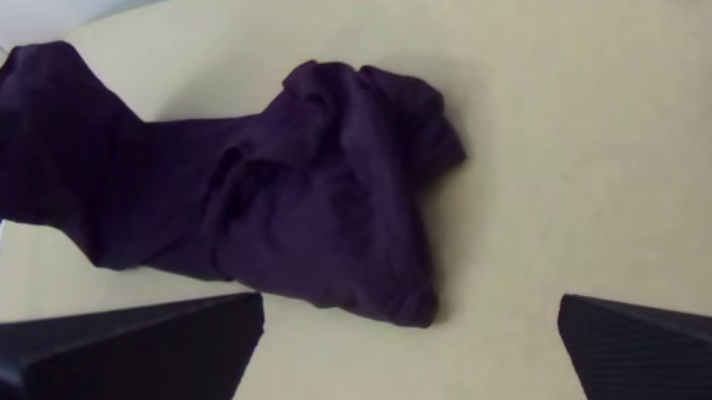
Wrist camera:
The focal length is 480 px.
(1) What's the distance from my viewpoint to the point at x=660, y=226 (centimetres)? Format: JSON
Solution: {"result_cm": 26.2}
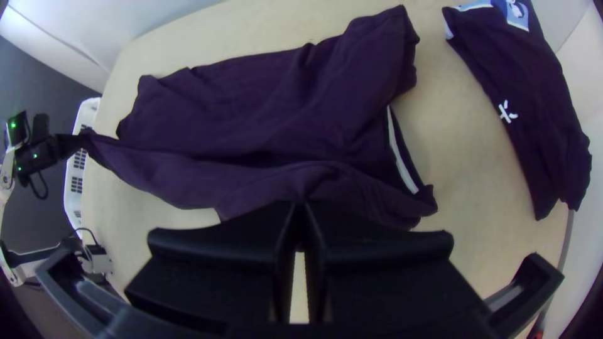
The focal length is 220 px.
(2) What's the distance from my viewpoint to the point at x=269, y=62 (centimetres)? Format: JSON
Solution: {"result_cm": 27.8}
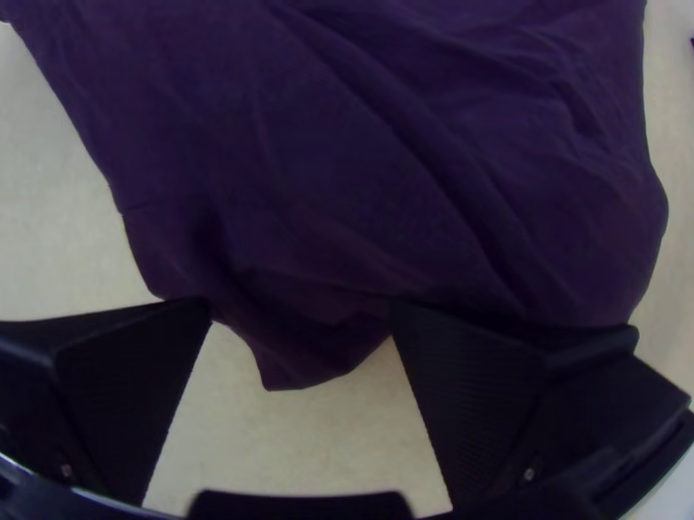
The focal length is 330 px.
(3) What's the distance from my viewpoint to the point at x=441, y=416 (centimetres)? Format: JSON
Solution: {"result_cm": 8.1}
